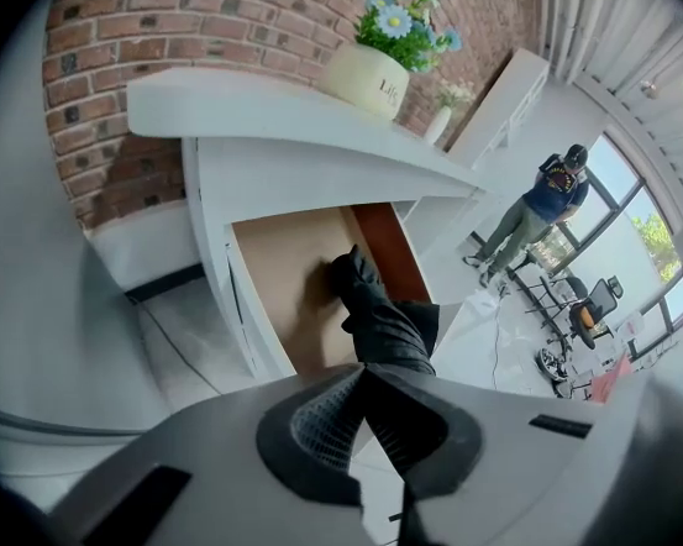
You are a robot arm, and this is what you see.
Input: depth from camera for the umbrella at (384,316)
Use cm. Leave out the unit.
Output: 18.1
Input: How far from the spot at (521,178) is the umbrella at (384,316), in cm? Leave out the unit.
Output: 279.8
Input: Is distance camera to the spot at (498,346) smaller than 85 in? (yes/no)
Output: Yes
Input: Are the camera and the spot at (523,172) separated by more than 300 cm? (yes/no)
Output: No
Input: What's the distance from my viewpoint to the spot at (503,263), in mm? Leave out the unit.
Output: 1506
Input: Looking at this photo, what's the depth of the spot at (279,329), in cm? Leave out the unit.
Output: 26.4
